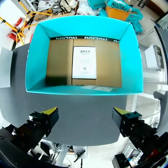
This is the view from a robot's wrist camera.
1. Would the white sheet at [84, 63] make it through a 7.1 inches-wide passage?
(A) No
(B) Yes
(B) Yes
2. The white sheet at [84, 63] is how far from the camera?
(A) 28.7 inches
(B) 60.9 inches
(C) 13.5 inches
(C) 13.5 inches
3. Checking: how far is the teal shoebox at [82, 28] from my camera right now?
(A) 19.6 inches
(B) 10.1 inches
(B) 10.1 inches
